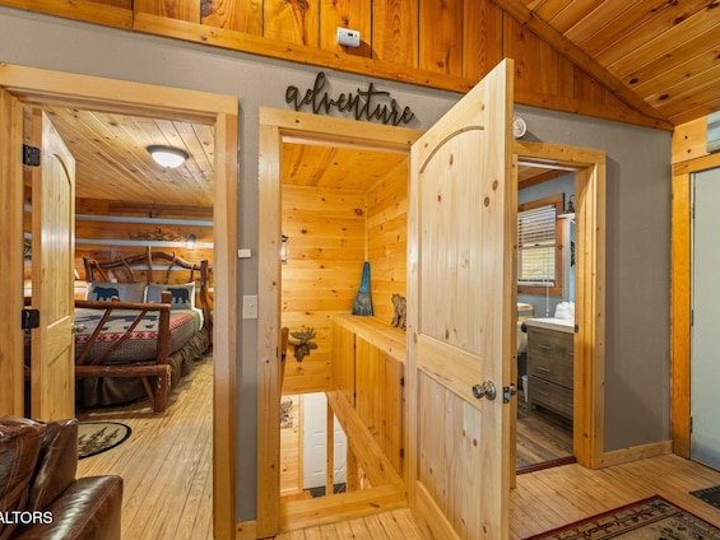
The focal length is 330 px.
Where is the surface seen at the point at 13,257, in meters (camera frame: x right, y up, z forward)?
(-1.52, 0.05, 1.36)

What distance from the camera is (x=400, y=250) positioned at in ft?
10.9

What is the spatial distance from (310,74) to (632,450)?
10.7 feet

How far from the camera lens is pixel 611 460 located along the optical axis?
2.36 meters

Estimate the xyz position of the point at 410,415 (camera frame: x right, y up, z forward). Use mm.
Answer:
(284, -837, 1899)

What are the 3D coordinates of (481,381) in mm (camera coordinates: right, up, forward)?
(457, -427, 1280)

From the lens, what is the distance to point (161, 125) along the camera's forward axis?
2603 mm

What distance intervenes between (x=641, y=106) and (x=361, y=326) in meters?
2.80

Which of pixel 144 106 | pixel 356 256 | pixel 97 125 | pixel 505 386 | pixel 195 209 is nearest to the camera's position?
pixel 505 386

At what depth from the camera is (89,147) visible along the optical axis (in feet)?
10.1

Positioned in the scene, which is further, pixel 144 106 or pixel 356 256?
pixel 356 256

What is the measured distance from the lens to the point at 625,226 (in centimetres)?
242

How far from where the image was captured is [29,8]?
1342 millimetres

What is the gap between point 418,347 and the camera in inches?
71.8

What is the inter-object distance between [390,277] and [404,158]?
1217 millimetres

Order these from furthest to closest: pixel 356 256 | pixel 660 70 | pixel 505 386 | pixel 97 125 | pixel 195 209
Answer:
pixel 195 209 → pixel 356 256 → pixel 97 125 → pixel 660 70 → pixel 505 386

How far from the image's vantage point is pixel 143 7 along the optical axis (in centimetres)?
149

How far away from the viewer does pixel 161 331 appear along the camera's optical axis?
3059mm

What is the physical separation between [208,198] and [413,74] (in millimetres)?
4463

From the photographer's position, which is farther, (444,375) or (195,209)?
(195,209)

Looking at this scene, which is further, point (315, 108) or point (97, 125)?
point (97, 125)

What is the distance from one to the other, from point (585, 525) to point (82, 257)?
7010mm

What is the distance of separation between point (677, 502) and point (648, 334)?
1038 millimetres
